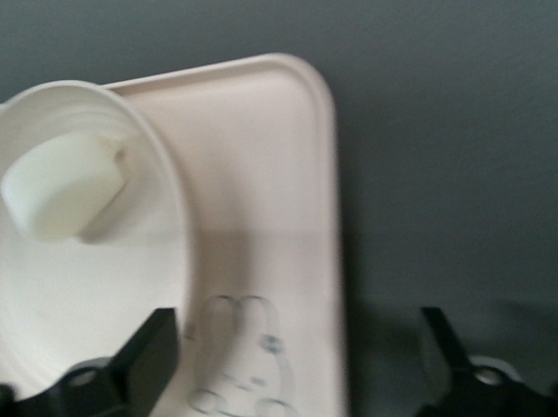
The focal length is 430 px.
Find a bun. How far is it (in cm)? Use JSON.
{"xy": [66, 188], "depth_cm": 21.1}
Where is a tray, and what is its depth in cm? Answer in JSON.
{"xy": [282, 160], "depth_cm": 21.0}
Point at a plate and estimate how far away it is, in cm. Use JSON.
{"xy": [167, 158], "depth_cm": 23.0}
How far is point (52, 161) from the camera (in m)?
0.213
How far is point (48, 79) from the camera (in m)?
0.274
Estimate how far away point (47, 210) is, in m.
0.208
